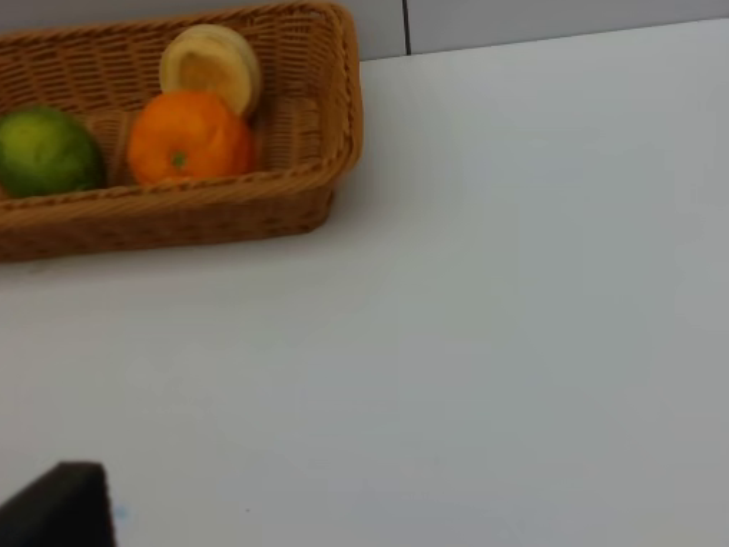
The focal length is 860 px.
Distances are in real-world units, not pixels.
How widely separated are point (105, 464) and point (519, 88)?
1.229 feet

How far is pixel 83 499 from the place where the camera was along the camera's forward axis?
0.362ft

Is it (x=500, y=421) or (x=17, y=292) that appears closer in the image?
(x=500, y=421)

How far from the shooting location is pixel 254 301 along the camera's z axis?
504 millimetres

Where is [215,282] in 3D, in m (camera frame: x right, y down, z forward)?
(-0.089, 0.006, 0.518)

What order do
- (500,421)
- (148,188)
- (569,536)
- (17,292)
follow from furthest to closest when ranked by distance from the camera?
(17,292) > (148,188) > (500,421) > (569,536)

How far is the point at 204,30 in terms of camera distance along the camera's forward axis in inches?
22.06

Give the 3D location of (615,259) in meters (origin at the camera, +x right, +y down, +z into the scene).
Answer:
(0.144, -0.008, 0.491)

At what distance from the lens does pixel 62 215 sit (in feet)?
1.581

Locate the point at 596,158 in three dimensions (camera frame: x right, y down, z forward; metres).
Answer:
(0.150, -0.074, 0.553)

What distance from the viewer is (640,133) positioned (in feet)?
1.852

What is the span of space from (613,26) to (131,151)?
1.195 ft

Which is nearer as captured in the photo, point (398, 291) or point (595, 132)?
point (398, 291)

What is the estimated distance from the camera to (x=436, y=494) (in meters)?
0.404

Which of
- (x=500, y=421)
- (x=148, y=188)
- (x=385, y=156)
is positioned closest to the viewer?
(x=500, y=421)

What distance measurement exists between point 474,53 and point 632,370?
308mm

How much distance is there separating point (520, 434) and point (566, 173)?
19.8 centimetres

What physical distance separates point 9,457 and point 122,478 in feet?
0.212

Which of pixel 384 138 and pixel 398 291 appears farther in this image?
pixel 384 138

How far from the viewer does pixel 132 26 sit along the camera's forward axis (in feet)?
1.972

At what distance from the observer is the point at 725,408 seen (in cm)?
41.6

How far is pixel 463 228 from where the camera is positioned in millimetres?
525

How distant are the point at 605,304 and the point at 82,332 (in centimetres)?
29.6
